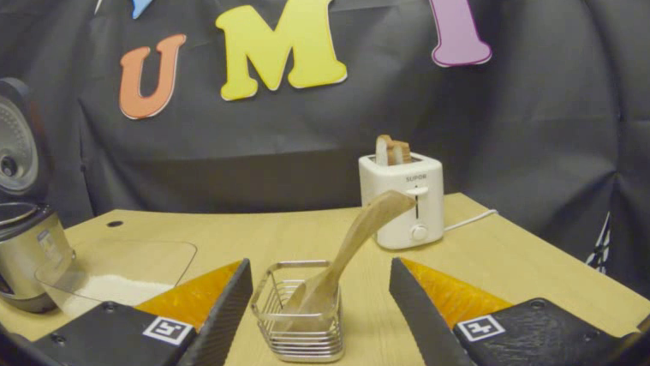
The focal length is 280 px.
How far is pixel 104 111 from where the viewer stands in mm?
846

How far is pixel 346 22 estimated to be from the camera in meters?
0.612

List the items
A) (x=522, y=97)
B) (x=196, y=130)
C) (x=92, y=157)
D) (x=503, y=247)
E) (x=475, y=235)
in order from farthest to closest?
(x=92, y=157), (x=196, y=130), (x=522, y=97), (x=475, y=235), (x=503, y=247)

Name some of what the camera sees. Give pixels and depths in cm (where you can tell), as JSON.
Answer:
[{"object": "rice cooker", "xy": [9, 247]}, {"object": "wire chopstick holder", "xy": [298, 328]}, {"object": "white toaster", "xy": [430, 210], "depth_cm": 45.6}, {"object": "wooden spoon", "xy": [358, 238]}]

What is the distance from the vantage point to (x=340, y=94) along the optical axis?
661 mm

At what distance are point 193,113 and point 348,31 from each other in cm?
52.8

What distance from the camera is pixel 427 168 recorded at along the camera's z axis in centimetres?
44.8

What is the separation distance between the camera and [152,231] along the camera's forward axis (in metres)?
0.667

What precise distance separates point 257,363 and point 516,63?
829mm

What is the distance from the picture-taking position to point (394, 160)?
539 millimetres

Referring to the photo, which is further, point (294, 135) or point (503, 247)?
point (294, 135)

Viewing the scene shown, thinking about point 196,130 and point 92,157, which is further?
point 92,157

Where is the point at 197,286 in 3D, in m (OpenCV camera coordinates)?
(-0.057, 0.055, 0.112)

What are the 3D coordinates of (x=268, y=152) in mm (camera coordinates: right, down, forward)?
(-151, -94, 742)

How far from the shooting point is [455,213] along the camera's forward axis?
1.929ft

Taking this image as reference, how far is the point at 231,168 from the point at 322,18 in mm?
537

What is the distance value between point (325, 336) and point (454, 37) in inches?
28.11

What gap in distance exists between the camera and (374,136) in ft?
2.218
